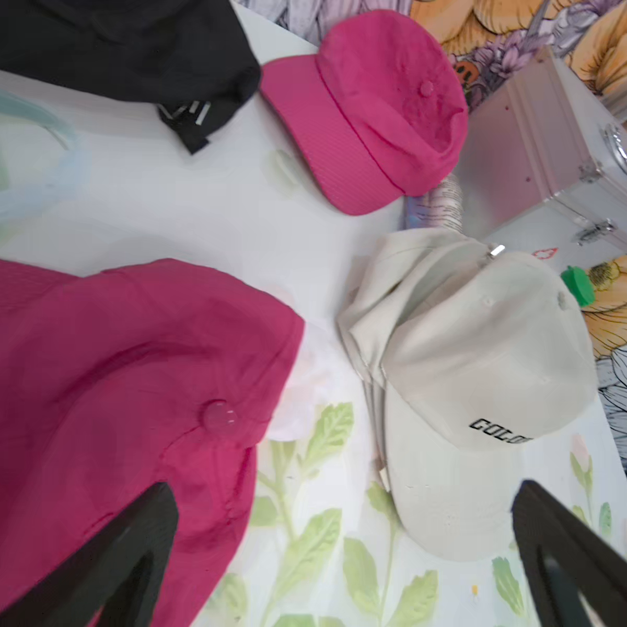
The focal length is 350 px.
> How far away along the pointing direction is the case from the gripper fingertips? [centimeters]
30.2 cm more.
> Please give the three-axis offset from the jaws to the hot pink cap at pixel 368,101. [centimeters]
It's 2.0 cm to the right, 9.8 cm up and 34.3 cm forward.
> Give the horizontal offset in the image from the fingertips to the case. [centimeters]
Maybe 20.8 cm to the right.
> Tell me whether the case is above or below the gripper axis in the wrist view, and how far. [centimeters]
Target offset 2.7 cm up.
